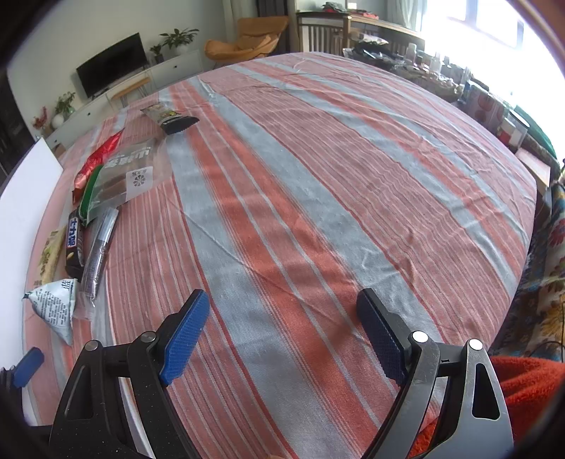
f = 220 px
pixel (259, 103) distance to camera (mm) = 264
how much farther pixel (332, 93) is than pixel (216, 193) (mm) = 107
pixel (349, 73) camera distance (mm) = 346
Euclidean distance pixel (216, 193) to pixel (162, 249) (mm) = 62
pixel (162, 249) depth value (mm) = 144
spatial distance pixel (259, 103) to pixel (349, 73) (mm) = 244
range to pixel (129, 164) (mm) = 175
